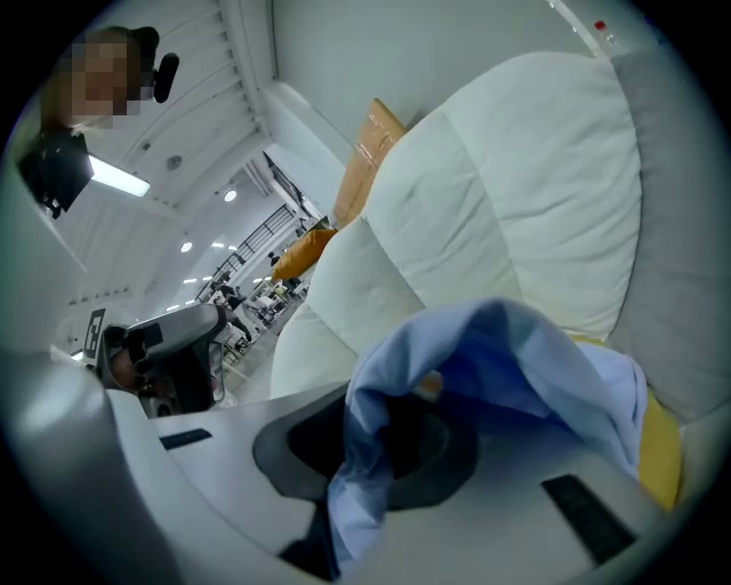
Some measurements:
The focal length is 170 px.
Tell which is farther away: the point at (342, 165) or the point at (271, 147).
The point at (271, 147).
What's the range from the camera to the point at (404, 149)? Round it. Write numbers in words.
Twenty-five centimetres.
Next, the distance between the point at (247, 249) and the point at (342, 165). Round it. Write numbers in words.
Four hundred thirty-four centimetres.
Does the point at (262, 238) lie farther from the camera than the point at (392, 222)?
Yes.
